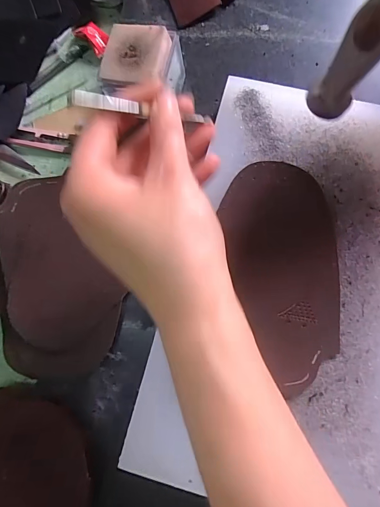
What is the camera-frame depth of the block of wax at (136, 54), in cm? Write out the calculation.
Edge pixels: (99, 70), (185, 70)
Actual size across the line of sight ≈ 7.5 cm
Size in the image = 185 - 99 = 86 px
Focal length ≈ 330 px
Distance from the camera = focal length * actual size / size in the image = 330 * 7.5 / 86 = 28.8 cm
